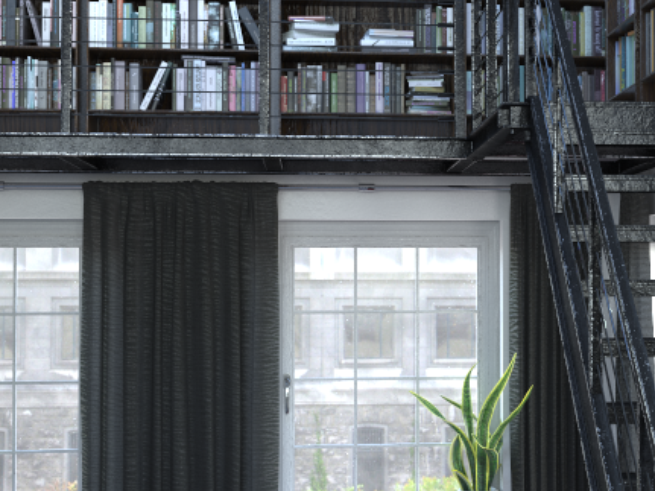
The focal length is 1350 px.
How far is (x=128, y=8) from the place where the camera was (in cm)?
656

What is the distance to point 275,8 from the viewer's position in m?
6.84

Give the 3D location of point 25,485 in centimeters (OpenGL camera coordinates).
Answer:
(-149, -119, -689)

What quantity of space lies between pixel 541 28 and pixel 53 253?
2.68 meters

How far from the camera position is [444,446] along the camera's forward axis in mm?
6905

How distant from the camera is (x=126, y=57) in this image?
6.74 meters

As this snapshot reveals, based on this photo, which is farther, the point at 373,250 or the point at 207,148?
the point at 373,250

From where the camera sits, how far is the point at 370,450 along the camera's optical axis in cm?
692

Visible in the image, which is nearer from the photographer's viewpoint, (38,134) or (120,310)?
(38,134)

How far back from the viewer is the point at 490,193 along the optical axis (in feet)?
22.4

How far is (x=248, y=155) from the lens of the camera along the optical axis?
5857mm

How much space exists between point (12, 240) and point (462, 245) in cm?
225

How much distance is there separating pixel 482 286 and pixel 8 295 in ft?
7.80

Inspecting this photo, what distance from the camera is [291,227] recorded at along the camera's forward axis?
693cm

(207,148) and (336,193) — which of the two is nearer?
(207,148)

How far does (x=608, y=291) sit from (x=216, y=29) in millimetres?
3099

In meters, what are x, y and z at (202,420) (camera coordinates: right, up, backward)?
(-0.60, -0.85, -6.64)

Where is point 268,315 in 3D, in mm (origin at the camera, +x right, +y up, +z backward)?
(-286, -344, -6688)

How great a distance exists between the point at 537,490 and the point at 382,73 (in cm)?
221

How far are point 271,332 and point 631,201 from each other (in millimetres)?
1874

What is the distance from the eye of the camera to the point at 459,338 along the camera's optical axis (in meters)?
6.94
